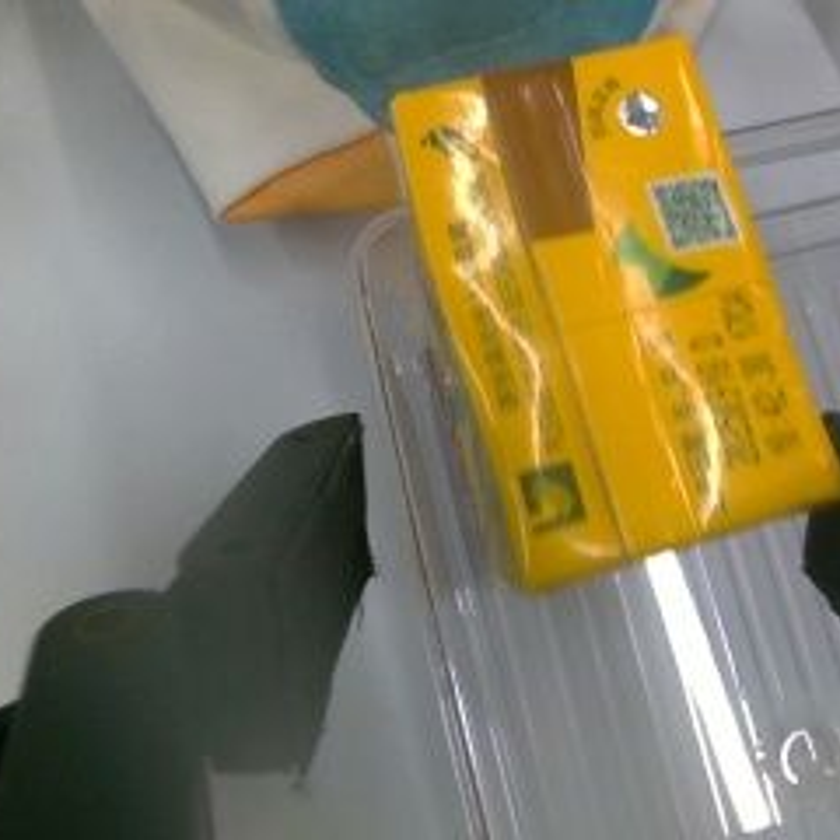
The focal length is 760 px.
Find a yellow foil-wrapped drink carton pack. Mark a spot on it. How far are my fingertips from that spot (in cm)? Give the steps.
Where the fingertips would meet: at (580, 462), depth ≈ 11.2 cm
Yellow foil-wrapped drink carton pack: at (638, 400), depth ≈ 10.4 cm
Forward = object depth − fingertip depth = 10.4 − 11.2 = -0.8 cm
Right of the fingertips ≈ 0.7 cm
Down from the fingertips ≈ -0.9 cm
Total distance = √(forward² + right² + down²) = √((-0.8)² + 0.7² + (-0.9)²) = 1.4 cm
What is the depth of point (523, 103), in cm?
10.9
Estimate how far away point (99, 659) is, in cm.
6.1
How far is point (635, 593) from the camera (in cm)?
19.5
